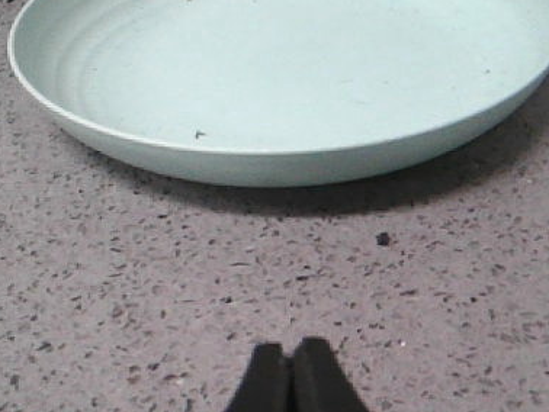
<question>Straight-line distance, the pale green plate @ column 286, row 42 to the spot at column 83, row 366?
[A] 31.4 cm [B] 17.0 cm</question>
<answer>[B] 17.0 cm</answer>
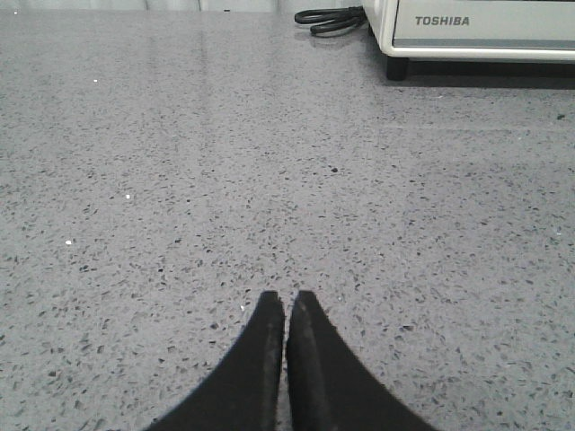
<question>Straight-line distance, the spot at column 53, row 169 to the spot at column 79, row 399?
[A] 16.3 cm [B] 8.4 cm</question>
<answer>[A] 16.3 cm</answer>
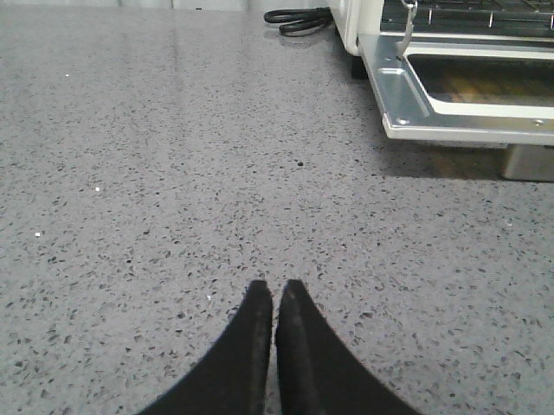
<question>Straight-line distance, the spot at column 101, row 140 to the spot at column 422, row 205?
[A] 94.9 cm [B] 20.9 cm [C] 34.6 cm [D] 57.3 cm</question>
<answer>[B] 20.9 cm</answer>
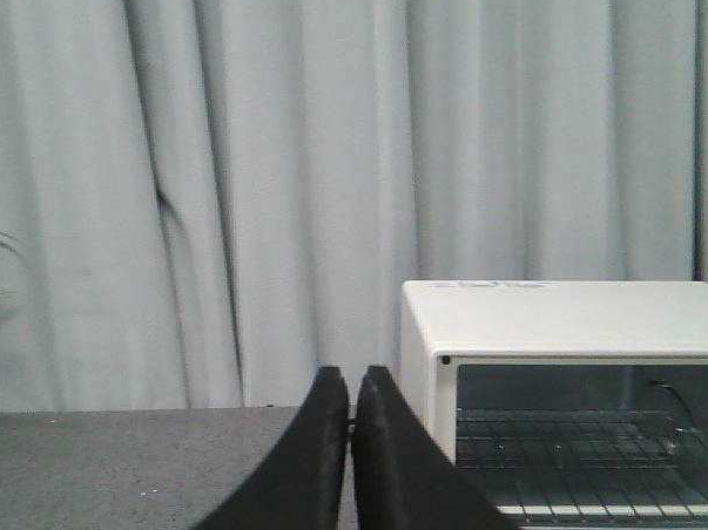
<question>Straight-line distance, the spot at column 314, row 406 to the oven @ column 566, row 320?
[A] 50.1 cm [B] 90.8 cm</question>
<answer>[A] 50.1 cm</answer>
